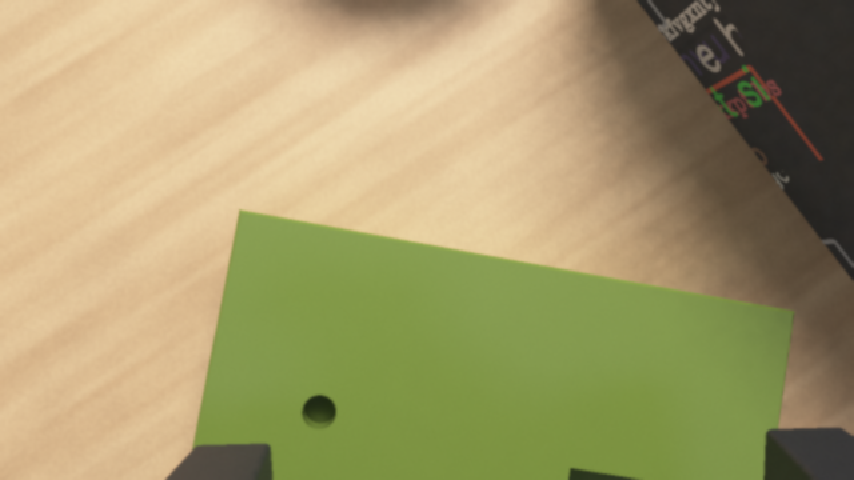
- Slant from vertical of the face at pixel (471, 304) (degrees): 90°
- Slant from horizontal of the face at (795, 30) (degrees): 90°
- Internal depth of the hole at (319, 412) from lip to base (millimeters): 7mm
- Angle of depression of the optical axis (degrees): 84°
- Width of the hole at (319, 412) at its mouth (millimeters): 5mm
